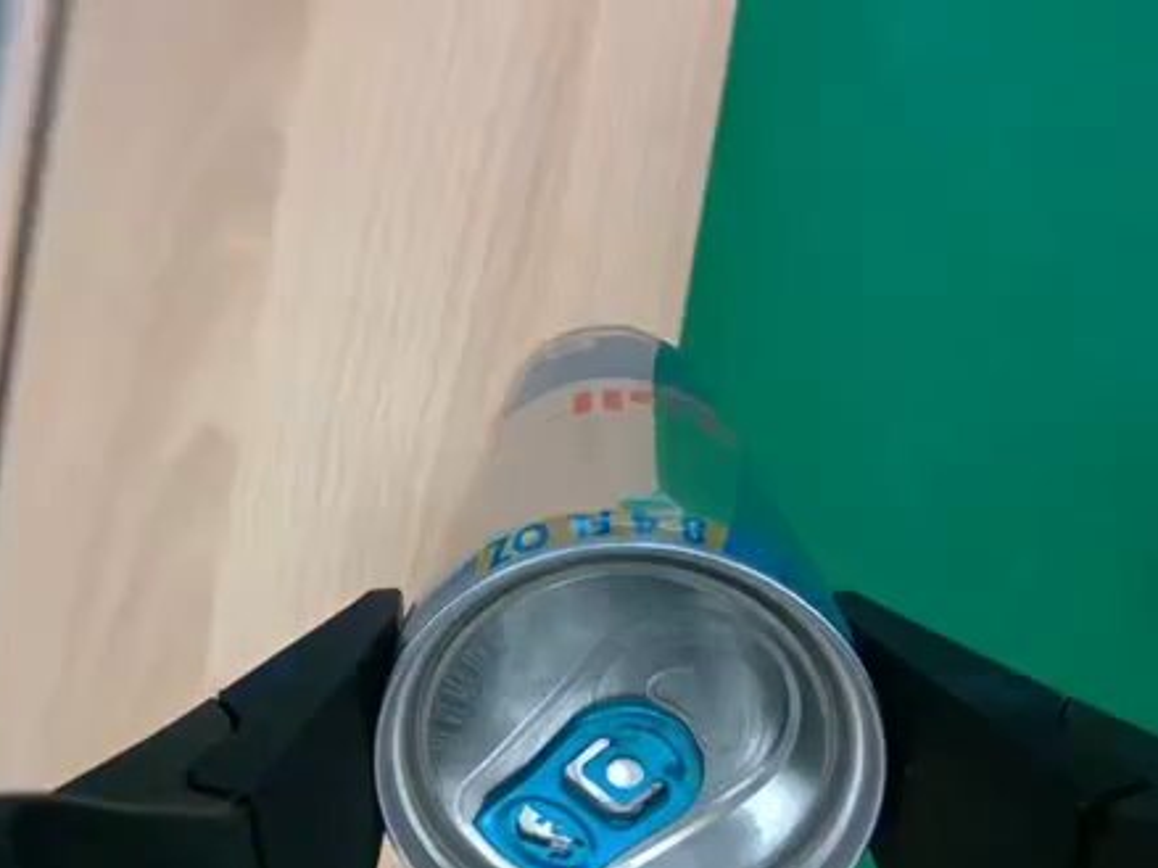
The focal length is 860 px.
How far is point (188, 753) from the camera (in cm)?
6.5
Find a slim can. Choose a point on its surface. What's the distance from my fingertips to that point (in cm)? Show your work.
Where the fingertips would meet: at (612, 632), depth ≈ 11.0 cm
Slim can: at (634, 729), depth ≈ 8.2 cm
Ahead = object depth - fingertip depth = 8.2 - 11.0 = -2.8 cm
Right of the fingertips ≈ 0.0 cm
Down from the fingertips ≈ 0.5 cm
Total distance = √(ahead² + right² + down²) = √((-2.8)² + 0.0² + 0.5²) = 2.8 cm
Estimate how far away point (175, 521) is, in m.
0.260
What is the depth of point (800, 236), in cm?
30.1
